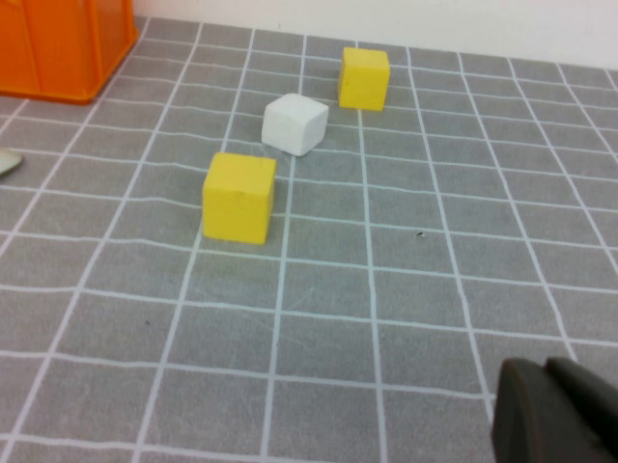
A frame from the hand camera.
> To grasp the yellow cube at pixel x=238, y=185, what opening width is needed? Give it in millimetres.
38 mm
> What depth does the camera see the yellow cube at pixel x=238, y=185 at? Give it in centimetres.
31.5 cm
